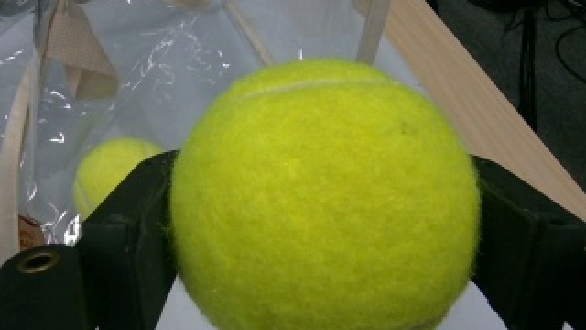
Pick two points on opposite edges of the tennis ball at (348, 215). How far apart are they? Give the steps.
True size ≈ 5.9 cm
Edges: (171, 215), (478, 215)
Apparent size = 478 - 171 = 307 px
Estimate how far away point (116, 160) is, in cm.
24.2
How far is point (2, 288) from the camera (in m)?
0.057
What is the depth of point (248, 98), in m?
0.076
